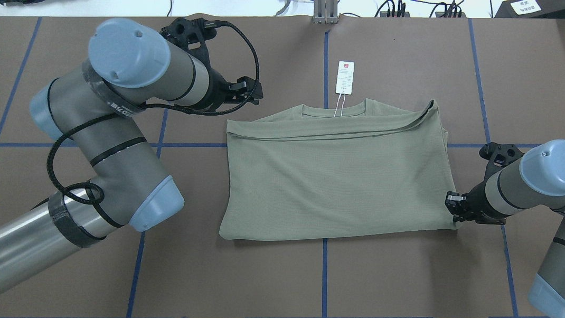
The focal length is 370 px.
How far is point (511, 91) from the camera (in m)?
0.960
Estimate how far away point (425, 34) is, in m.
1.024
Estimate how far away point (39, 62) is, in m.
0.979
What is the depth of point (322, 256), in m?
0.802
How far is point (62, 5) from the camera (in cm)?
118.8
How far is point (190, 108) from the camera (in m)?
0.581
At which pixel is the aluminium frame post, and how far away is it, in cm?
(325, 11), 99.4 cm
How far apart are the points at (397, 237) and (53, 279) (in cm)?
73.9
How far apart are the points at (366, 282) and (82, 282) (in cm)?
59.7
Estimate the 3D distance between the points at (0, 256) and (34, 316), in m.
0.412
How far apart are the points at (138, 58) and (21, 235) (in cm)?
26.0
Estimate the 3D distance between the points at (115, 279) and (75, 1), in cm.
97.9
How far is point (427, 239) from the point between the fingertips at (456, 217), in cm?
7.9
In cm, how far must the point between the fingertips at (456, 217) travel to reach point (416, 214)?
8.5
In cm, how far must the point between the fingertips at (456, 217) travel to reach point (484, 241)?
8.5
